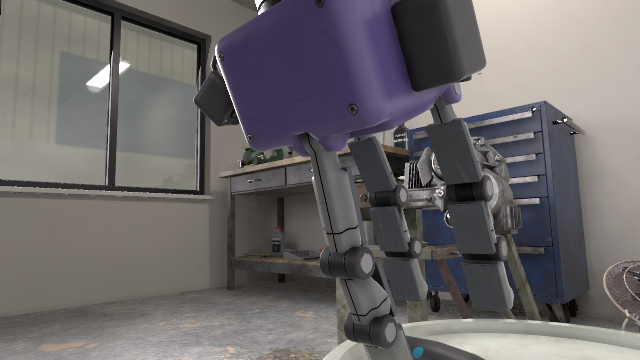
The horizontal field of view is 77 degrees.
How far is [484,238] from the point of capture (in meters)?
0.215

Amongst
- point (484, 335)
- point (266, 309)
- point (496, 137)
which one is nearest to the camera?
point (484, 335)

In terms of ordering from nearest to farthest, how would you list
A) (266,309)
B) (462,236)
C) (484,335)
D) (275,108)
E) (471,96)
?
1. (275,108)
2. (462,236)
3. (484,335)
4. (266,309)
5. (471,96)

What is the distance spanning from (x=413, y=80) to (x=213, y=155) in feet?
10.786

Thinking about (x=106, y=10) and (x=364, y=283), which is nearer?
(x=364, y=283)

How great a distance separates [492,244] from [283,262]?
8.150 feet

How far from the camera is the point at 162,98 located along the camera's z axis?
16.052 ft

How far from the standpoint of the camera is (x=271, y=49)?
16.2 centimetres

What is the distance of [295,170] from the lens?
2.597 m

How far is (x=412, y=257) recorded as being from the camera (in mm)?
257

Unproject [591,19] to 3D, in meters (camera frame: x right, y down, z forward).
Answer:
(1.363, -0.805, 2.011)

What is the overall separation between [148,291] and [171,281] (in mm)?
175

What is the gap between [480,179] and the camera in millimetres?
212

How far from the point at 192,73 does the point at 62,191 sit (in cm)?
310.4

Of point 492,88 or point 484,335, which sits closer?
point 484,335

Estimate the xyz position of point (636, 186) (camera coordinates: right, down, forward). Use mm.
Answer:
(1454, 30, 1841)

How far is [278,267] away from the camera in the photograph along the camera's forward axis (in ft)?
8.752

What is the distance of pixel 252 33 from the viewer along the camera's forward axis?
6.50 inches

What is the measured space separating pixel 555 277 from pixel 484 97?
1145 millimetres

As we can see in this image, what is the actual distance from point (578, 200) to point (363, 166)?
6.902ft

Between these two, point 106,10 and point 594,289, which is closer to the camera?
point 594,289

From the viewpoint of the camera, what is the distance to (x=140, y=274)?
2802mm

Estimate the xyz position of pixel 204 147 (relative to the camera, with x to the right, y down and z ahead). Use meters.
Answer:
(-0.967, -0.272, 3.356)
